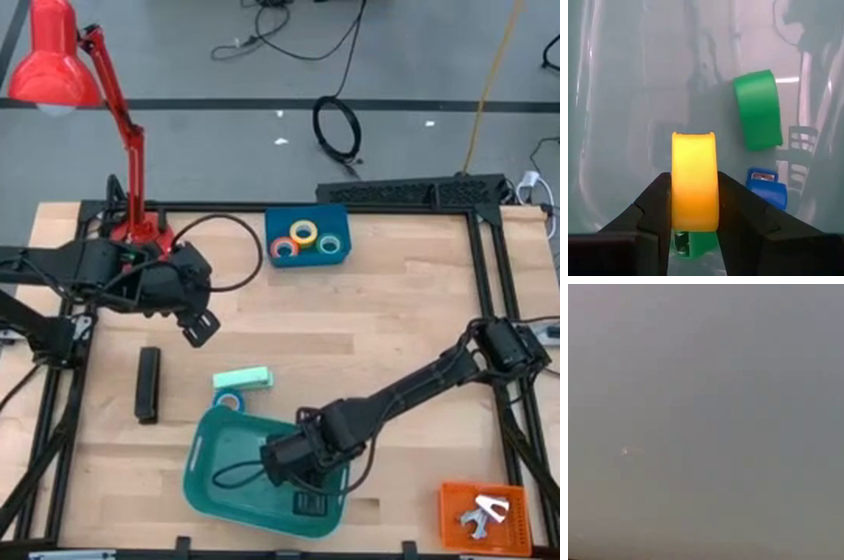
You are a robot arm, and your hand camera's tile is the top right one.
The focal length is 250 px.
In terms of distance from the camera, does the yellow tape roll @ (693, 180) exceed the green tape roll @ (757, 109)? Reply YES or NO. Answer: NO
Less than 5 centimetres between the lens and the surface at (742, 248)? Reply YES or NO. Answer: NO
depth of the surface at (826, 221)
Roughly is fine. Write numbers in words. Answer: Fifteen centimetres
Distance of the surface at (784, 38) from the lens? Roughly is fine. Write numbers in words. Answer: Fourteen centimetres
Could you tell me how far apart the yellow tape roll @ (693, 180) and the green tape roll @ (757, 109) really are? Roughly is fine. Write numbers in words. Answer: Five centimetres
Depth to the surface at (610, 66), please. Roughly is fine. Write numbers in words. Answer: Fifteen centimetres
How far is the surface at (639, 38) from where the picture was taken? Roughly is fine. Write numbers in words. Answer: Fourteen centimetres
